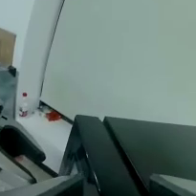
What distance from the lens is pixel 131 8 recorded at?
29.84 inches

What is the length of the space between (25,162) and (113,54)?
0.775 metres

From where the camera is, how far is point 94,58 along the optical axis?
934mm

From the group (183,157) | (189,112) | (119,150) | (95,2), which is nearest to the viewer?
(119,150)

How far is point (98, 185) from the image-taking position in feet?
0.352

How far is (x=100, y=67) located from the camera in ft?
3.040

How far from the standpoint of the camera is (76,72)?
1.010 meters

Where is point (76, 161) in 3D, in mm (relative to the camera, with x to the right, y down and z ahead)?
(-23, 65, 142)

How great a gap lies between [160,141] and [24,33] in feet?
3.270

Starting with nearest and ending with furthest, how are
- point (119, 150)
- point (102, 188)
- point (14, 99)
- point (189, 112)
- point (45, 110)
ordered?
point (102, 188) < point (119, 150) < point (189, 112) < point (14, 99) < point (45, 110)

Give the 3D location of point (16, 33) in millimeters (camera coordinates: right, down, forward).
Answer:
(-553, -433, 890)

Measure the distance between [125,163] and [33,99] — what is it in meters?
1.183

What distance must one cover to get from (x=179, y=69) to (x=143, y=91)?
0.796 ft

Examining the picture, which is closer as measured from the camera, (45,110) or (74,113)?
(74,113)

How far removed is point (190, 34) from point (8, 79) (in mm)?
1134

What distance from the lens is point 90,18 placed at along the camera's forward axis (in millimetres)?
881

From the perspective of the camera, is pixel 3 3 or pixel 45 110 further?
pixel 45 110

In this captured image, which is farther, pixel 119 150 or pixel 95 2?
pixel 95 2

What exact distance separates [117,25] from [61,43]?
0.423 m

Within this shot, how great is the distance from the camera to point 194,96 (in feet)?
2.351

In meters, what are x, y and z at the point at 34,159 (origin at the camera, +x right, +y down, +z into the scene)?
(-0.123, 0.115, 0.255)

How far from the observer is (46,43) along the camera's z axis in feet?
3.372

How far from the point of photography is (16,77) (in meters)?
0.956
